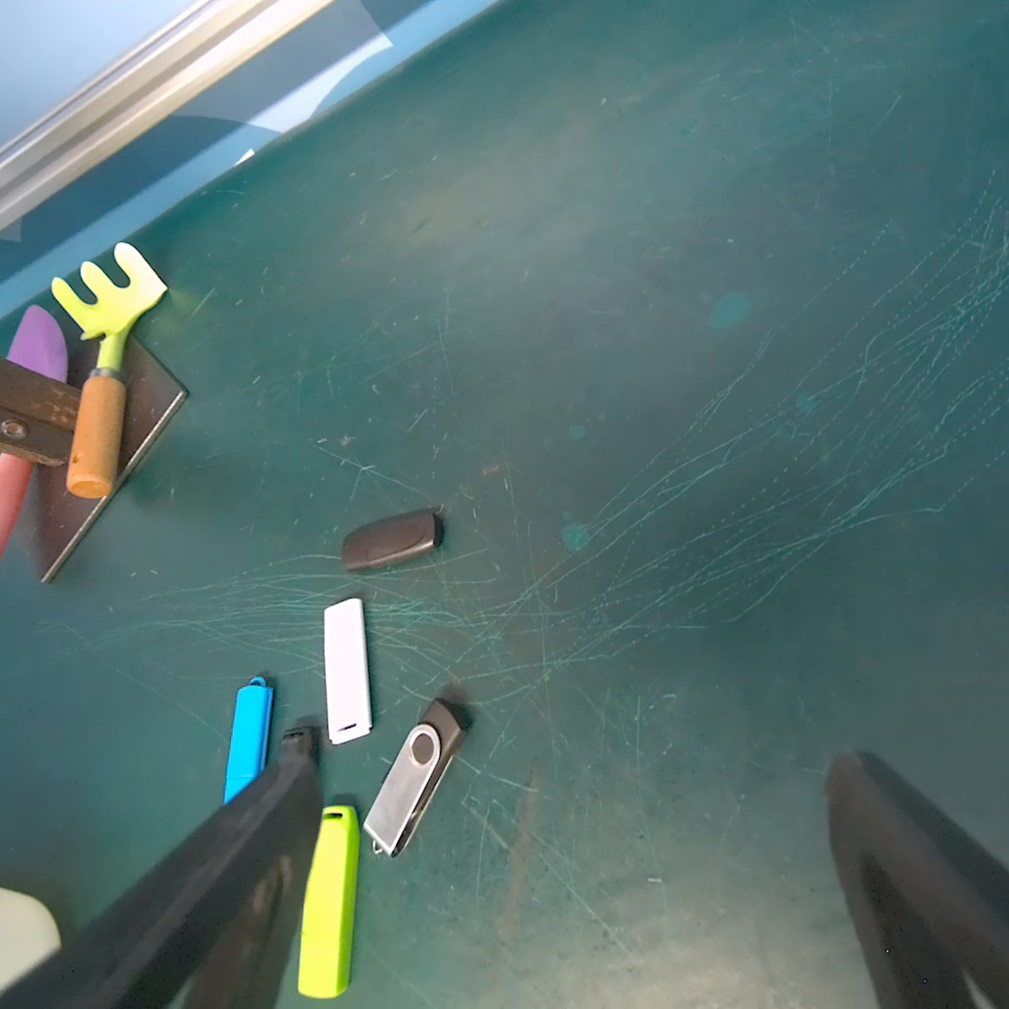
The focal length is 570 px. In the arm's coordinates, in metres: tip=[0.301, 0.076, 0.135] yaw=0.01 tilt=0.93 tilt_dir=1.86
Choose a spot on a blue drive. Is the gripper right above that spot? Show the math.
Blue drive: at (254, 702)
Where the gripper would land: (685, 778)
Offset right in the picture ~ -0.204 m
Offset up in the picture ~ 0.027 m
Picture right, in the arm's axes = (cos(yaw), sin(yaw)) = (cos(0.01), sin(0.01)) = (1.000, 0.010)
Picture up, in the arm's axes = (-sin(yaw), cos(yaw)) = (-0.010, 1.000)
Move = offset right * picture right + offset up * picture up = -0.204 * (1.000, 0.010) + 0.027 * (-0.010, 1.000) = (-0.204, 0.025) m
New position = tip + move = (0.301, 0.076) + (-0.204, 0.025) = (0.097, 0.101) m
Length of the move = sqrt((-0.204)**2 + 0.025**2) = 0.206 m
Lined up (within 0.02 m)? 0.206 >= 0.02, so no
